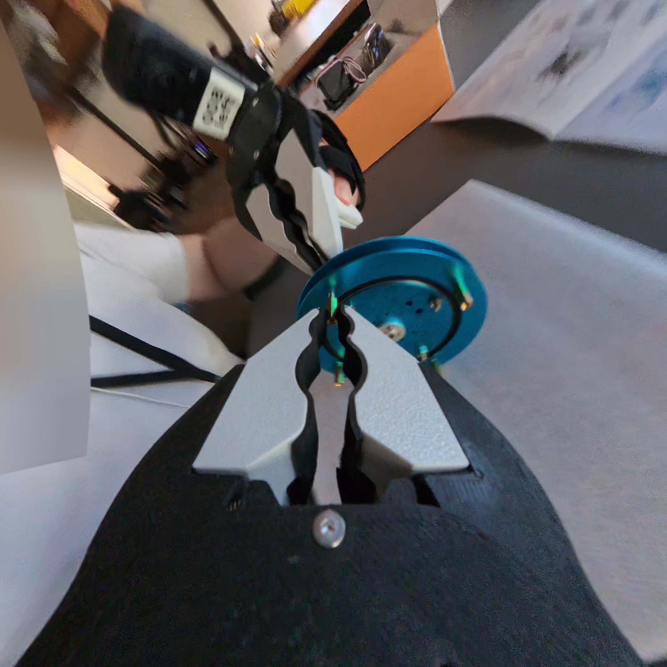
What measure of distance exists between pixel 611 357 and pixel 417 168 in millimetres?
308

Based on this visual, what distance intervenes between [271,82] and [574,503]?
0.314 metres

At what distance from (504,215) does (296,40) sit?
1.934 meters

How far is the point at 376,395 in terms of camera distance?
0.083m

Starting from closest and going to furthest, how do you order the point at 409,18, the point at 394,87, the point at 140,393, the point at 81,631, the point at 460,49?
the point at 81,631 → the point at 140,393 → the point at 394,87 → the point at 409,18 → the point at 460,49

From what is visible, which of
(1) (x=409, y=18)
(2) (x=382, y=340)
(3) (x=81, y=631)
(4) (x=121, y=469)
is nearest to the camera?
(3) (x=81, y=631)

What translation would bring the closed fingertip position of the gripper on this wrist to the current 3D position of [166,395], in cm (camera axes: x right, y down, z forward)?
(-18.1, 8.1, 15.3)

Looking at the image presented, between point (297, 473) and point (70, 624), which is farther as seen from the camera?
point (297, 473)

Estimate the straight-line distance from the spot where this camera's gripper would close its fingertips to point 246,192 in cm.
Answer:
13.1

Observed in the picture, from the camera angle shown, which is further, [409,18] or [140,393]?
[409,18]

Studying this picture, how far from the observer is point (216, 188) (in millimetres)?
4818

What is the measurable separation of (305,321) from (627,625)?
0.591 feet

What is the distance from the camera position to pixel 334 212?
17.2 centimetres

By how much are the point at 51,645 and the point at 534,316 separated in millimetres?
237

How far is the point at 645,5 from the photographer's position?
24.0 cm

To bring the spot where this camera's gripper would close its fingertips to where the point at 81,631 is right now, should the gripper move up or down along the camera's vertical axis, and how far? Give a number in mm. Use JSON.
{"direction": "down", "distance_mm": 55}

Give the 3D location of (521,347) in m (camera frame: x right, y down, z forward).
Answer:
(0.124, 0.009, 0.185)

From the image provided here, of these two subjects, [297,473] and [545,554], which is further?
[297,473]

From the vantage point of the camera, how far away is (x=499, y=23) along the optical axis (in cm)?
40.8

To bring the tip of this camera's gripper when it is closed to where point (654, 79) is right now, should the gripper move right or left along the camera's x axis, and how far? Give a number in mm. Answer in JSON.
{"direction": "right", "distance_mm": 250}

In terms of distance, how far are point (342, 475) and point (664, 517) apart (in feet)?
0.564

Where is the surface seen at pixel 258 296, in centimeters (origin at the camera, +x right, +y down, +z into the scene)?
(-12.5, -6.2, 46.7)

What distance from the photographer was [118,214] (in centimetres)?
456.1

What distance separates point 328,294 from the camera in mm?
153

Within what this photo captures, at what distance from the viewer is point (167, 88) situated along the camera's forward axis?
0.174 metres

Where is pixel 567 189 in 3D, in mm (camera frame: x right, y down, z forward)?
(184, -113, 220)

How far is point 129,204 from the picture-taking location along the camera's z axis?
460.6cm
